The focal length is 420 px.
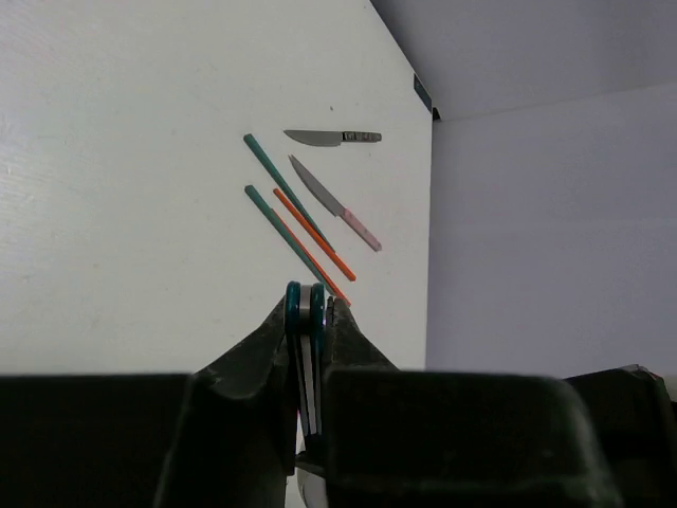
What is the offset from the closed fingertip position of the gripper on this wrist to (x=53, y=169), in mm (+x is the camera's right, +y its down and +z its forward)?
(-160, -69, 96)

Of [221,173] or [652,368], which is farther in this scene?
[652,368]

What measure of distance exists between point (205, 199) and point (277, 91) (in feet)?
0.52

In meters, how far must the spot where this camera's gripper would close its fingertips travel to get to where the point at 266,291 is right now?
0.27

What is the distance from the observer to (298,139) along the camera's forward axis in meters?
0.46

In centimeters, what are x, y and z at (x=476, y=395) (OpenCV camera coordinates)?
(1.2, 1.1, 3.3)

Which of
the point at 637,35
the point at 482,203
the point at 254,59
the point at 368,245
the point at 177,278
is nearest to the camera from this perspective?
the point at 177,278

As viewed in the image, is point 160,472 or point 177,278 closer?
point 160,472

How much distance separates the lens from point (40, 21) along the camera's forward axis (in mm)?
241

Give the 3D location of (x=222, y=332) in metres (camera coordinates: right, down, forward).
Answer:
(-0.093, 0.065, 0.359)

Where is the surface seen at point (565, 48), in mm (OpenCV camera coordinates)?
(393, -351, 687)

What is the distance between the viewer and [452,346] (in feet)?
2.72

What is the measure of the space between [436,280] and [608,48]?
49.8 cm

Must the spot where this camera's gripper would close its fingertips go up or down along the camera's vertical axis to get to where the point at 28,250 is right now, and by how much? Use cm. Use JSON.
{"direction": "up", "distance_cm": 2.1}

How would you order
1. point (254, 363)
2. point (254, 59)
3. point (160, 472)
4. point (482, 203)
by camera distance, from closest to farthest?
point (160, 472) < point (254, 363) < point (254, 59) < point (482, 203)

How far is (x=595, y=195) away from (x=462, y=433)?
869 mm

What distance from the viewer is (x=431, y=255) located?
2.905 ft

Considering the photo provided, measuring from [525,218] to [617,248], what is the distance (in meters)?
0.16

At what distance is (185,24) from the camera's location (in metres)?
0.33

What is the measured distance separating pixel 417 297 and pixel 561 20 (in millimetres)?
502

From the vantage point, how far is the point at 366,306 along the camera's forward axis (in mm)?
592

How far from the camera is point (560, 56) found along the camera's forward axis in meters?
0.71

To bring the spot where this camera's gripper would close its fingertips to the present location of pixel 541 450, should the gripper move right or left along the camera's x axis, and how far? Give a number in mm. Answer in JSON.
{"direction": "right", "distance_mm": 21}

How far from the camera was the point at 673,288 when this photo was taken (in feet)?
2.19

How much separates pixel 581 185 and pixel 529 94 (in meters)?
0.20

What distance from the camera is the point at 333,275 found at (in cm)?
51.8

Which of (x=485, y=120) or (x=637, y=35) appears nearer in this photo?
(x=637, y=35)
